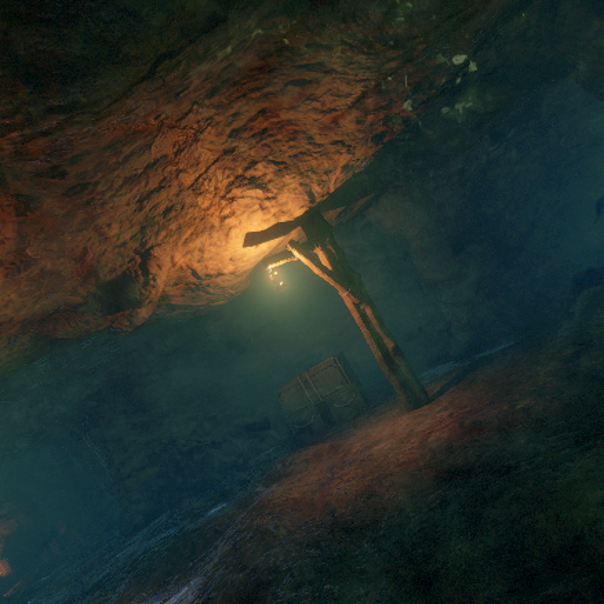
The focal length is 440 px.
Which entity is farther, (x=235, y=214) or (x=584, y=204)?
(x=584, y=204)

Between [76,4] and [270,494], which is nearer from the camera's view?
[76,4]

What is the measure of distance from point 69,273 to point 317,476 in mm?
5604

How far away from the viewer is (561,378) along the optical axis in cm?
645

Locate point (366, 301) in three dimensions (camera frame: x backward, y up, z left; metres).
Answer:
(-9.42, -0.02, -1.33)

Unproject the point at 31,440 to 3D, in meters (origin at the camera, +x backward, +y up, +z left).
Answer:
(-15.06, -5.00, 9.75)

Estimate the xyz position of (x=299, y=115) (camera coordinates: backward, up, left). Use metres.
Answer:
(-6.62, 2.68, 0.05)

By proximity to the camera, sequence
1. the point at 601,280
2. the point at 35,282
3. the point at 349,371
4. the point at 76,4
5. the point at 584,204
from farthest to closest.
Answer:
the point at 584,204
the point at 349,371
the point at 601,280
the point at 35,282
the point at 76,4

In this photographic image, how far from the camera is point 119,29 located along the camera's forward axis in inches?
137

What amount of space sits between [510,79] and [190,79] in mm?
7341

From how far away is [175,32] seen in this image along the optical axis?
3941mm

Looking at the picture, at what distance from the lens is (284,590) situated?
4.42 m

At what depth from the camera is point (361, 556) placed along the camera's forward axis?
14.4 feet

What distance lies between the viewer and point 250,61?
5.38 m

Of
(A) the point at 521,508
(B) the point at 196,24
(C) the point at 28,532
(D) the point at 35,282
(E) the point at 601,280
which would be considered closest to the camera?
(A) the point at 521,508

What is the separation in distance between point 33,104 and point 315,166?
16.2 feet

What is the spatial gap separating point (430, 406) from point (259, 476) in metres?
4.79

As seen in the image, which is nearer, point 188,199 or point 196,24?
point 196,24

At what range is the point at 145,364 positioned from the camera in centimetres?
1427

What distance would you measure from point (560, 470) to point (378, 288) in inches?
438

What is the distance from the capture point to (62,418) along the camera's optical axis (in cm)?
1408

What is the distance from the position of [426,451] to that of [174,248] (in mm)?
5537

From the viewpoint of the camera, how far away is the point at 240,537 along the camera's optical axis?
21.3 feet
